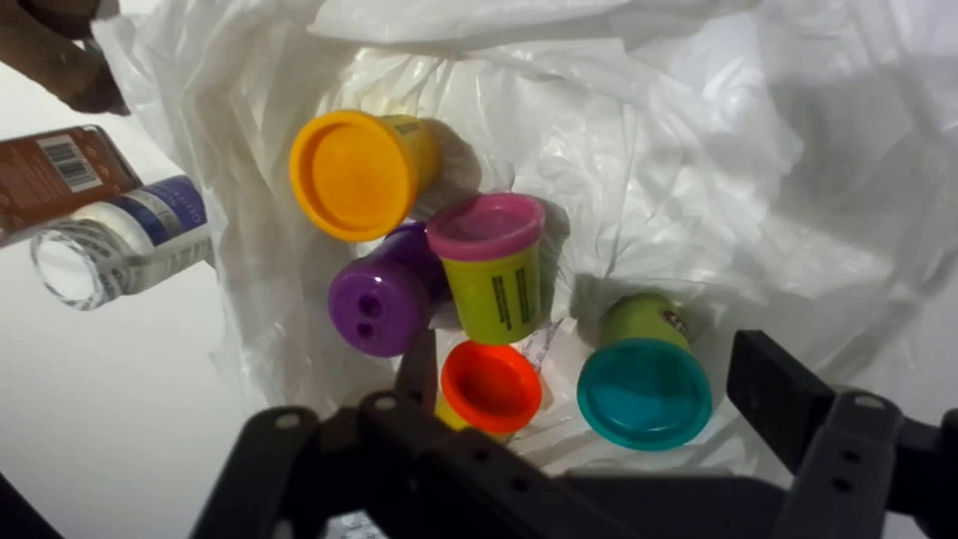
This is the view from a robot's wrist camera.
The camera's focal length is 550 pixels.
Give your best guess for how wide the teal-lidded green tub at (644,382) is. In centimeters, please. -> 5 centimeters
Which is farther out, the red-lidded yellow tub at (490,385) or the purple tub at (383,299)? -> The red-lidded yellow tub
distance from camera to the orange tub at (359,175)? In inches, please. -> 8 inches
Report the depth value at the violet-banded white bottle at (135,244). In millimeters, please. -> 253 millimeters
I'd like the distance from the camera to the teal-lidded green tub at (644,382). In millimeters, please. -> 215 millimeters
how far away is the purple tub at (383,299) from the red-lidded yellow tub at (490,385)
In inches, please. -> 3 inches
